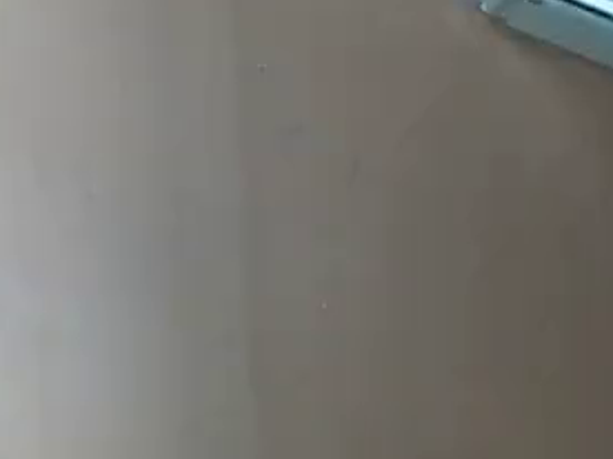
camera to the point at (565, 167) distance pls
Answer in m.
0.617
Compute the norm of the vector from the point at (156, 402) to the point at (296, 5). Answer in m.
0.312
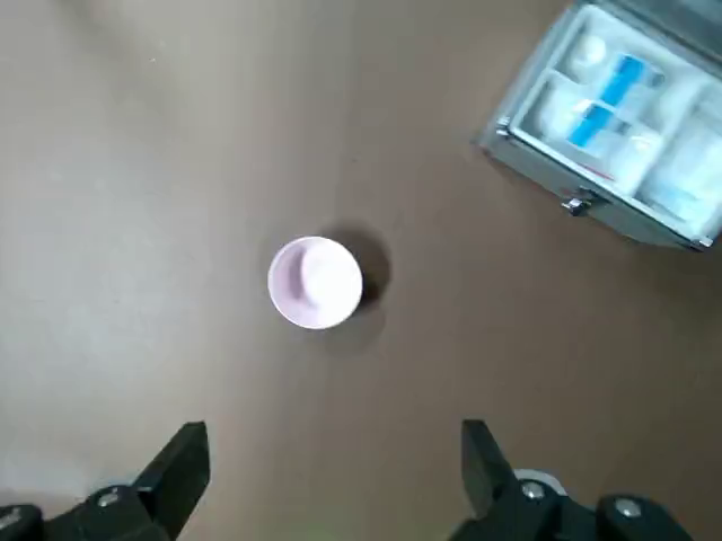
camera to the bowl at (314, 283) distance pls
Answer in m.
0.604
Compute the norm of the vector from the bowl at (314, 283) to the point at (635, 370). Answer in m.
0.455
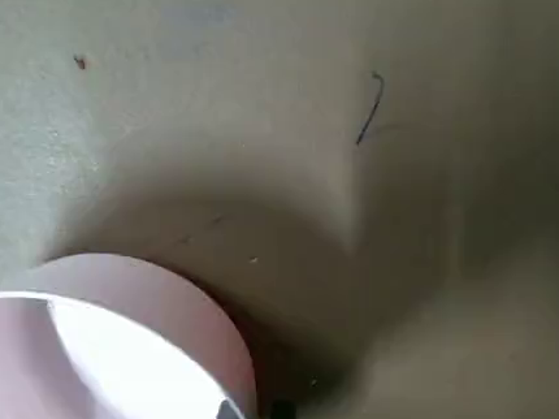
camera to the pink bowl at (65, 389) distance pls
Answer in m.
0.196
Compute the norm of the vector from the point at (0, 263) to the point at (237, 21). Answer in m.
0.124
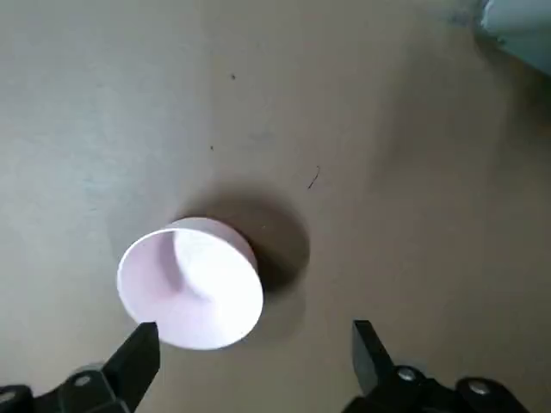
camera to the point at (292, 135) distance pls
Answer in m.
0.256
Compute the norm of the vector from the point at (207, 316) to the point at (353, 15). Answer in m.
0.273
